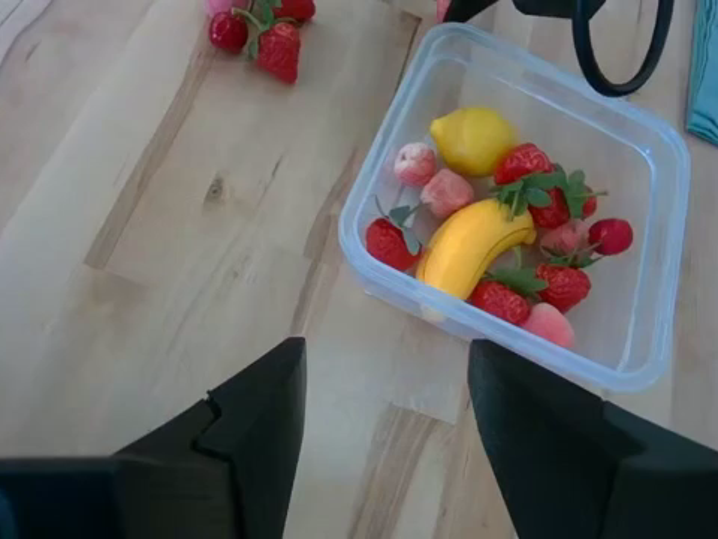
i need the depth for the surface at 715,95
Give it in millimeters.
403mm
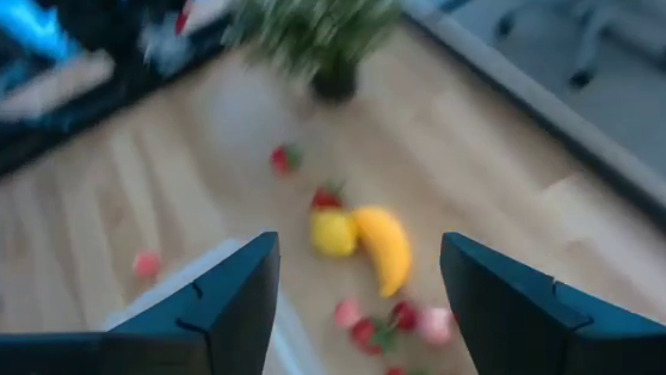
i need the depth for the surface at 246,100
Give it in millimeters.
550mm
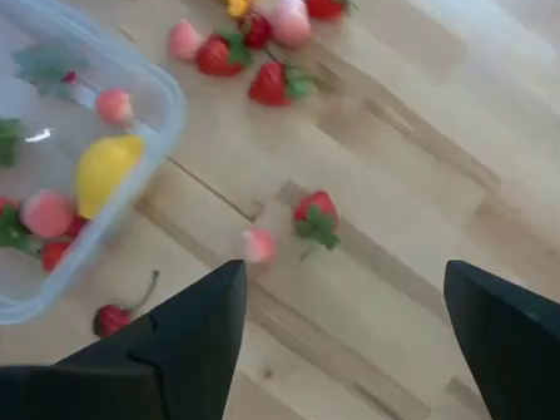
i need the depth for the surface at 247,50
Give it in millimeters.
307mm
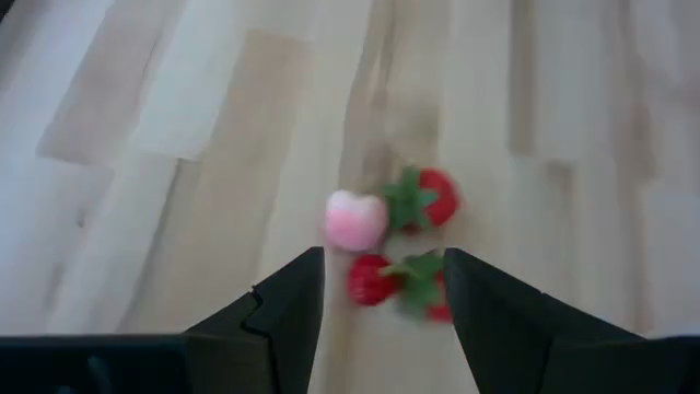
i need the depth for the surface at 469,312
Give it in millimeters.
87mm
